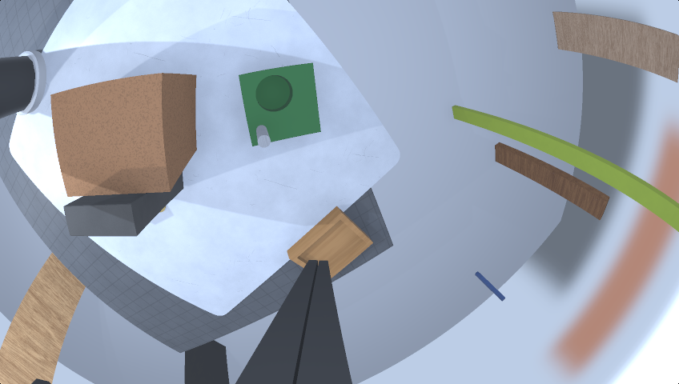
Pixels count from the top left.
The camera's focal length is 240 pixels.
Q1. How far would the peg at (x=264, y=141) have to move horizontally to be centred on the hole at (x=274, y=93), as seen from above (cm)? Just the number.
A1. 4.2

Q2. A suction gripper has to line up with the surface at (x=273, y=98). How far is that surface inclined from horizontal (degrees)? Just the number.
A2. 0

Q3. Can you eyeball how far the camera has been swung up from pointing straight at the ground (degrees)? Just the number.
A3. 34

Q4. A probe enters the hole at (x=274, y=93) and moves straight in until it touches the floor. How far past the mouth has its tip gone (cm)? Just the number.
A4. 2.1

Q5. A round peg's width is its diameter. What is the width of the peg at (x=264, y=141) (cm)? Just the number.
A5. 1.2

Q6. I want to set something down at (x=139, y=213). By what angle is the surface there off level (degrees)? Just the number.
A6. 90

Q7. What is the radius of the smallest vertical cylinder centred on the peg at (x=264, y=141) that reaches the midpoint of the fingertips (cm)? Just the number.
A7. 4.8

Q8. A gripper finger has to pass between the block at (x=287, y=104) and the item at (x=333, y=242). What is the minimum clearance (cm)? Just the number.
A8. 12.8

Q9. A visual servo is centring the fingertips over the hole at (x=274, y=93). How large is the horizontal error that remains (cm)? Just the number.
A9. 8.4

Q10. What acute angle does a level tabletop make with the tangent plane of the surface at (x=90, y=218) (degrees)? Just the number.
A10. 12

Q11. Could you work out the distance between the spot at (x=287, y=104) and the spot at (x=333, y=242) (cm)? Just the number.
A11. 22.9

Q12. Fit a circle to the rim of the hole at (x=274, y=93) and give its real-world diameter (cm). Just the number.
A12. 4.0

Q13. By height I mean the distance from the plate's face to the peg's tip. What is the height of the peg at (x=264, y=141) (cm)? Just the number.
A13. 5.0

